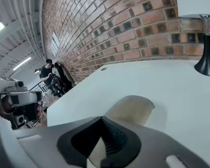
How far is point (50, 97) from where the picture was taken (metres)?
2.746 metres, roughly.
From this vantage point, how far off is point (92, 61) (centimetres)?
Looks like 74.7 centimetres.
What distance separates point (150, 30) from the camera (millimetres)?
It's roughly 264 millimetres from the lens.
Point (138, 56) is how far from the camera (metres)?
It's roughly 0.401 metres from the lens.
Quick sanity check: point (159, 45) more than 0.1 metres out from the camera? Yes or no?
Yes
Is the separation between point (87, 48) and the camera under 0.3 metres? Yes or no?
No
